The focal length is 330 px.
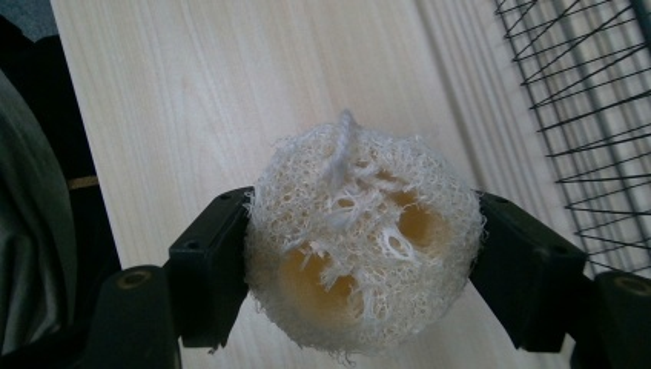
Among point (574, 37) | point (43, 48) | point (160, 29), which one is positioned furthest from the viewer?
point (43, 48)

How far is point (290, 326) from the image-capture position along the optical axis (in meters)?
0.076

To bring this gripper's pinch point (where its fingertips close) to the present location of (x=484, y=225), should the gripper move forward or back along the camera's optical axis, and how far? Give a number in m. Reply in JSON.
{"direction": "back", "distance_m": 0.031}

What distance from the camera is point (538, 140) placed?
0.172 metres

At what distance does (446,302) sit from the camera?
7.5cm

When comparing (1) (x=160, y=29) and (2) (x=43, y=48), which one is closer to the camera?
(1) (x=160, y=29)

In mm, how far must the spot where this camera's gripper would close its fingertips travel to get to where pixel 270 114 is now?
100

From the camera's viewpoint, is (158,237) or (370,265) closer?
(370,265)

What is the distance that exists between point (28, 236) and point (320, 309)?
1.014ft

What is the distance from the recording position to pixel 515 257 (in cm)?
7.1

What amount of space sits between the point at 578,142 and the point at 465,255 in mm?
142

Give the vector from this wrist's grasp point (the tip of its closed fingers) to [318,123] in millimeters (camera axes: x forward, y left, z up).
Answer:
(74, 12, 43)

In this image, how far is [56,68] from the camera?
1.014 feet

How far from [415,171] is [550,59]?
156 mm

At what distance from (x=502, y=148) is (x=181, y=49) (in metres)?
0.190

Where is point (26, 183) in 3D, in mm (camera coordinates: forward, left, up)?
(286, 257, 2)

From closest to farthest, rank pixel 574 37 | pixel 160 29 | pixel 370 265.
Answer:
pixel 370 265 → pixel 574 37 → pixel 160 29

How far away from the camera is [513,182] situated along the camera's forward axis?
0.173 meters

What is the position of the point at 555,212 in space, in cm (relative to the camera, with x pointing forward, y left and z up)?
(17.0, -11.9, -1.4)

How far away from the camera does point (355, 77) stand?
7.27 inches

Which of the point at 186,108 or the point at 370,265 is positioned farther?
the point at 186,108

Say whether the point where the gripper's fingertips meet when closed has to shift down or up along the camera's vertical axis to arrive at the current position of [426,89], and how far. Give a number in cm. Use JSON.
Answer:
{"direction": "up", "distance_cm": 6.0}

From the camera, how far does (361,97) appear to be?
18.4cm

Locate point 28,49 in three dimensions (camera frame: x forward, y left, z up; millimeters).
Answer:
(314, 281, 128)

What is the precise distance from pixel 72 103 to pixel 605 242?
0.418m

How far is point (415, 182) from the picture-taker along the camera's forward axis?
69mm
